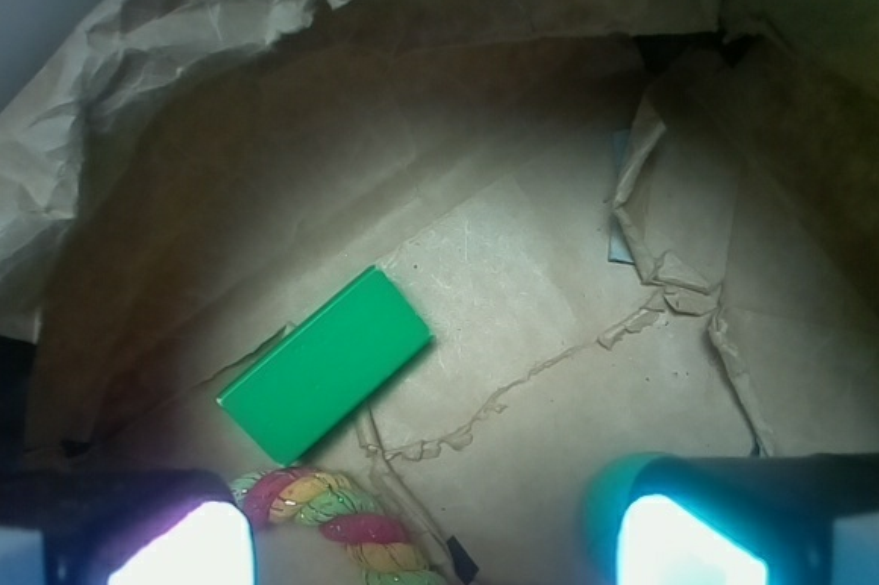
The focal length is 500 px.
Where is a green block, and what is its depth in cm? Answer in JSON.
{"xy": [290, 397], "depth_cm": 15.2}
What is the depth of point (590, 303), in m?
0.17
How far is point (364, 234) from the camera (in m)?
0.18
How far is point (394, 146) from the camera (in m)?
0.17
